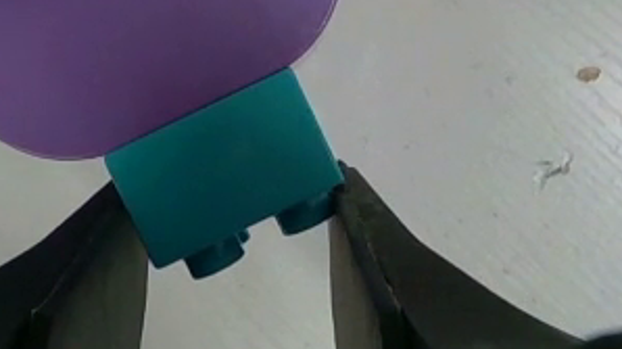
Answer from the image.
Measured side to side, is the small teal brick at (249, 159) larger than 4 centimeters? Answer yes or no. No.
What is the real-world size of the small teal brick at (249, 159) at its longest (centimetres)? Approximately 3.1 centimeters.
